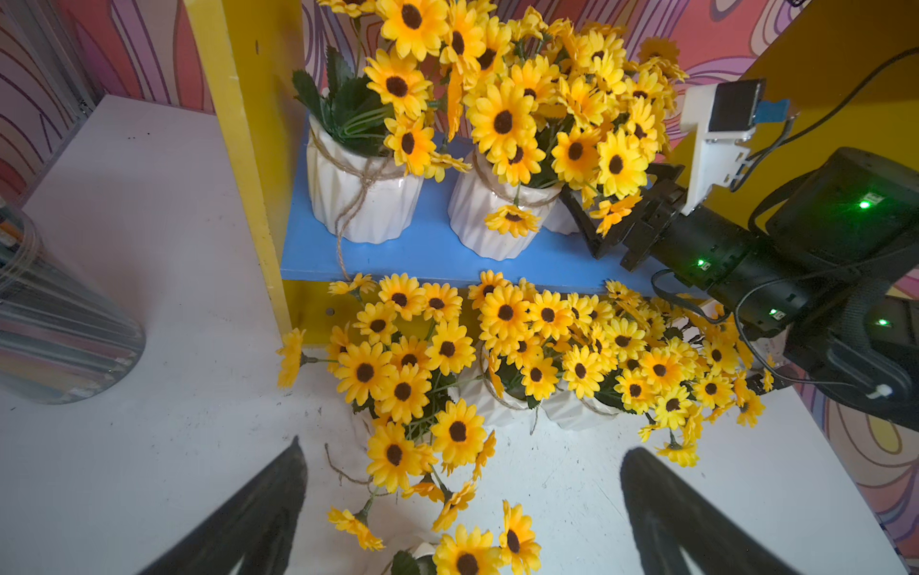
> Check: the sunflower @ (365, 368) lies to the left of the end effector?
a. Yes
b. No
a.
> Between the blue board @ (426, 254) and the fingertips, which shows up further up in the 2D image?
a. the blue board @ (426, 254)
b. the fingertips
a.
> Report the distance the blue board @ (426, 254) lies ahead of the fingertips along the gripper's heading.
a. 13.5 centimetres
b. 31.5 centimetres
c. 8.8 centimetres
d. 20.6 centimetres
d.
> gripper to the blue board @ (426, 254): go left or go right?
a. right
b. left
b.
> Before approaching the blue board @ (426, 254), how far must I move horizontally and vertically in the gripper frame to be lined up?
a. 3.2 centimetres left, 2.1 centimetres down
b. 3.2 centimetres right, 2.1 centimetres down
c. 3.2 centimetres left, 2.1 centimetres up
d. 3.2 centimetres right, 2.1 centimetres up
a.
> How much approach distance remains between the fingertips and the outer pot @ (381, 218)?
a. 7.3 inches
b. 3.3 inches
a.
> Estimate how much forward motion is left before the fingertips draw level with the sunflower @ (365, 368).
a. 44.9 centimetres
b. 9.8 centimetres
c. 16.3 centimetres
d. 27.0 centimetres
b.
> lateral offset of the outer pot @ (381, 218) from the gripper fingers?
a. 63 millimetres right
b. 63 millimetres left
b.
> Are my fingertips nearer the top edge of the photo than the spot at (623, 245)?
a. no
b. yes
a.
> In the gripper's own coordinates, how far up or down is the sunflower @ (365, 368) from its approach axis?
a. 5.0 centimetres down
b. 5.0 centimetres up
a.
